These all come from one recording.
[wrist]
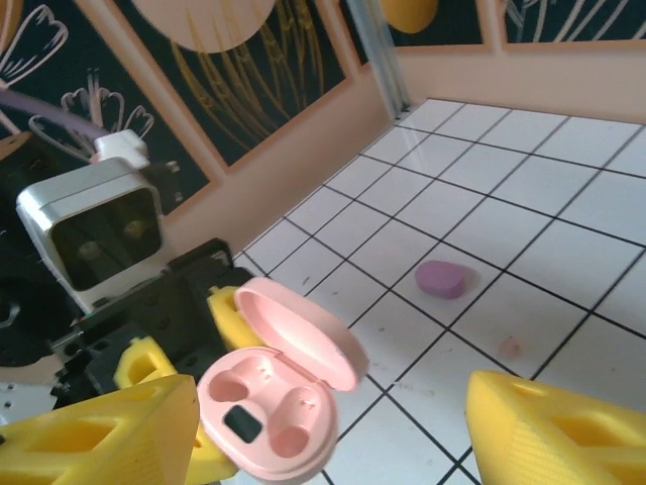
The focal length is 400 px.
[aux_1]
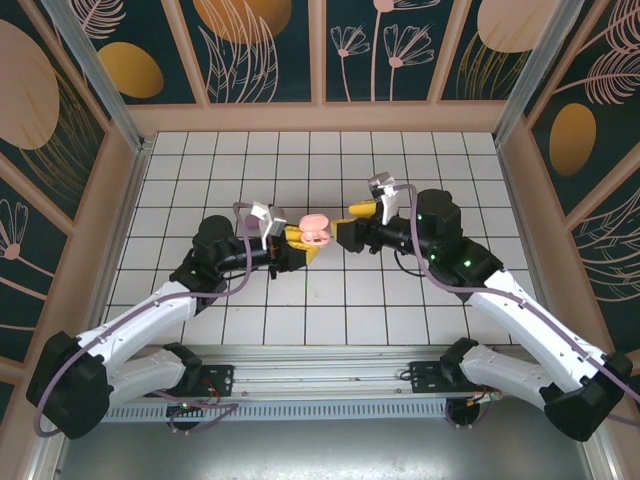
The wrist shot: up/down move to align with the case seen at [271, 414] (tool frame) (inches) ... down 2
